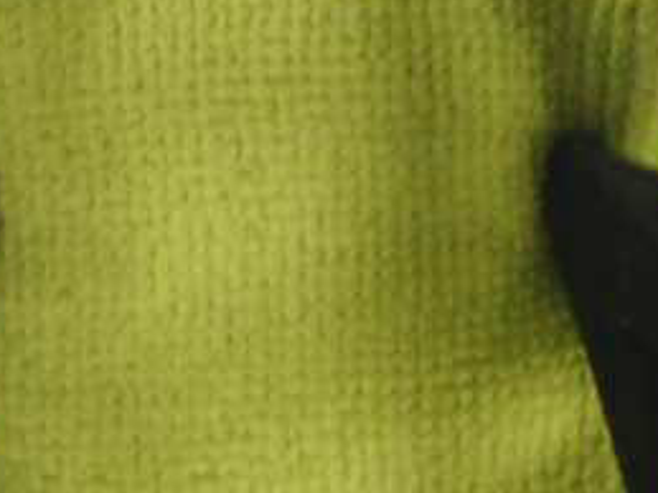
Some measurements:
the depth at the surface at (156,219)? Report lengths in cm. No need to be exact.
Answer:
16 cm
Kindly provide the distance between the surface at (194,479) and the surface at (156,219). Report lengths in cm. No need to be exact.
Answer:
3 cm
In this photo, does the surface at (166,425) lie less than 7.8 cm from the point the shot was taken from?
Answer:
No
